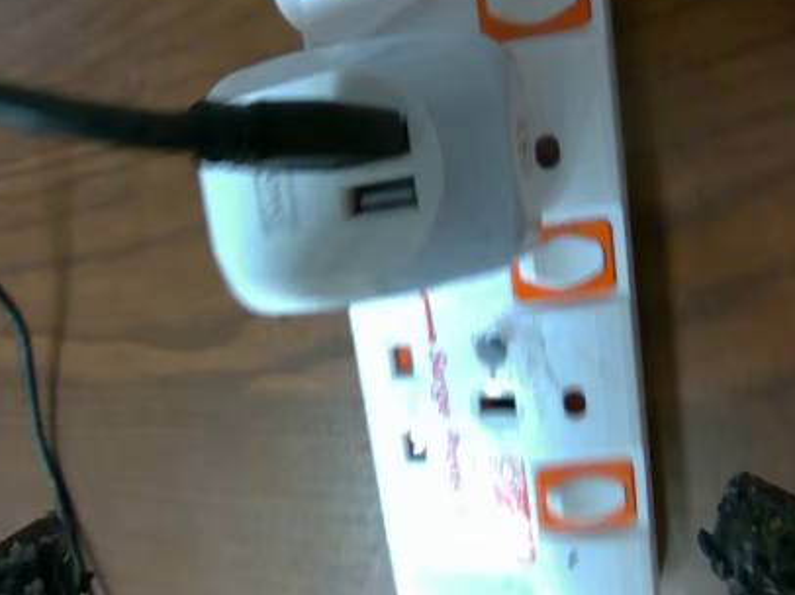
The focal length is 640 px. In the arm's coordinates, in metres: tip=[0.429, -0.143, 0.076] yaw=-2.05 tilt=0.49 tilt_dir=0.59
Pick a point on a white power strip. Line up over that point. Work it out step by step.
White power strip: at (500, 370)
Where the gripper would land: (480, 424)
Gap right in the picture ≈ 0.004 m
Gap up in the picture ≈ 0.013 m
Picture right, in the arm's axes = (cos(yaw), sin(yaw)) = (cos(-2.05), sin(-2.05)) = (-0.461, -0.887)
Picture up, in the arm's axes = (-sin(yaw), cos(yaw)) = (0.887, -0.461)
Move = gap right × picture right + gap up × picture up = 0.004 × (-0.461, -0.887) + 0.013 × (0.887, -0.461) = (0.010, -0.010) m
Target = tip + move = (0.429, -0.143) + (0.010, -0.010) = (0.439, -0.153) m
Length of the move = √(0.010² + (-0.010)²) = 0.014 m
Lined up before the move (within 0.02 m)? 0.014 < 0.02, so yes
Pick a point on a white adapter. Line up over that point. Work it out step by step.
White adapter: at (339, 235)
Where the gripper would land: (480, 424)
Gap right in the picture ≈ -0.019 m
Gap up in the picture ≈ 0.044 m
Picture right, in the arm's axes = (cos(yaw), sin(yaw)) = (cos(-2.05), sin(-2.05)) = (-0.461, -0.887)
Picture up, in the arm's axes = (-sin(yaw), cos(yaw)) = (0.887, -0.461)
Move = gap right × picture right + gap up × picture up = -0.019 × (-0.461, -0.887) + 0.044 × (0.887, -0.461) = (0.048, -0.003) m
Target = tip + move = (0.429, -0.143) + (0.048, -0.003) = (0.477, -0.146) m
Length of the move = √(0.048² + (-0.003)²) = 0.048 m
Lined up before the move (within 0.02 m)? 0.048 ≥ 0.02, so no
